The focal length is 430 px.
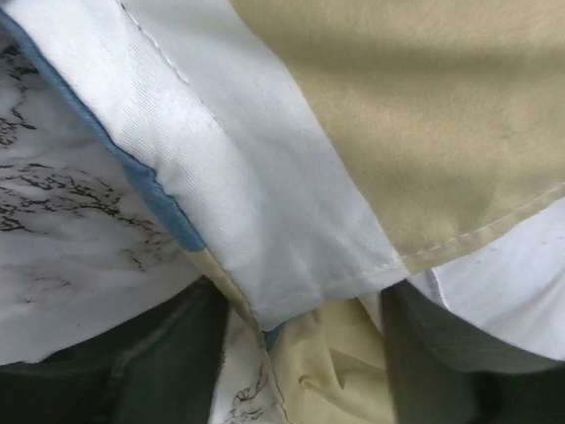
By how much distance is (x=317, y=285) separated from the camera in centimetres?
11.1

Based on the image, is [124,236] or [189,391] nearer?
[189,391]

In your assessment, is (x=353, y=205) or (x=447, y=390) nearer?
(x=447, y=390)

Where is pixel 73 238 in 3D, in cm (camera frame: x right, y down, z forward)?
(-7.1, 0.9, 15.2)

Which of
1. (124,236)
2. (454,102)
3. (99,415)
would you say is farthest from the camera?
(124,236)

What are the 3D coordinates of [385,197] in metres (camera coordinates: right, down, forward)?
(0.024, -0.003, 0.097)

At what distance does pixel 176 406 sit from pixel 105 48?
0.249ft

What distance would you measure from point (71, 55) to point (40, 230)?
80 millimetres

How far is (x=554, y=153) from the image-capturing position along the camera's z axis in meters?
0.090

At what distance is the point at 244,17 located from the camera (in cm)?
8.6

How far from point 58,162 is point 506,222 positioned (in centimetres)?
14.0

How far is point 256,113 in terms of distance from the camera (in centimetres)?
9.4

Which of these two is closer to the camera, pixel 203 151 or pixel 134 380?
pixel 134 380

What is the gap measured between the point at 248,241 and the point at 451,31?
0.213 ft

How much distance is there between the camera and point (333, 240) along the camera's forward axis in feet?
0.338

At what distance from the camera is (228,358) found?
188 millimetres

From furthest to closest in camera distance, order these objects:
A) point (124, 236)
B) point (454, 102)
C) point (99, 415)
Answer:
1. point (124, 236)
2. point (454, 102)
3. point (99, 415)

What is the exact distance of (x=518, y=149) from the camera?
0.293 ft

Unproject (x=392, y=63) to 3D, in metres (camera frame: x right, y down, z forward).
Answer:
(0.022, -0.030, 0.085)

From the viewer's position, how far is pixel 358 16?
8.2cm

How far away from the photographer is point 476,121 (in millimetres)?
89

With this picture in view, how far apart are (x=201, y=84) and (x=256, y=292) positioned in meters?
0.055

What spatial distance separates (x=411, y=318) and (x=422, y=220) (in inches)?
0.90
